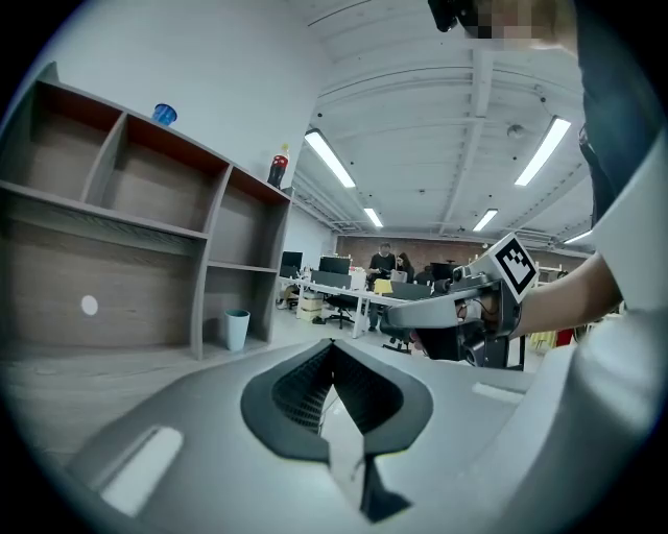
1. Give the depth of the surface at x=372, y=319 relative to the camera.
Approx. 2.9 m
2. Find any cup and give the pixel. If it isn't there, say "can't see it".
x=236, y=330
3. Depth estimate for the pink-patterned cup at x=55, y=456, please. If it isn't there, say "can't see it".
can't see it
